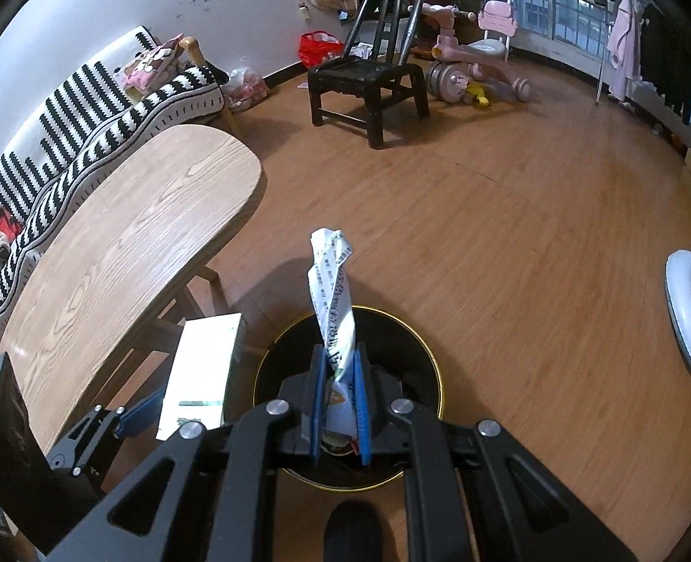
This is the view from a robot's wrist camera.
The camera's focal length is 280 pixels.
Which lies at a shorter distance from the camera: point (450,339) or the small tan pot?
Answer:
I can't tell, because I don't see any small tan pot.
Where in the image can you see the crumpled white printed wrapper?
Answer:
(334,296)
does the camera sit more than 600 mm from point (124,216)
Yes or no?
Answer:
No.
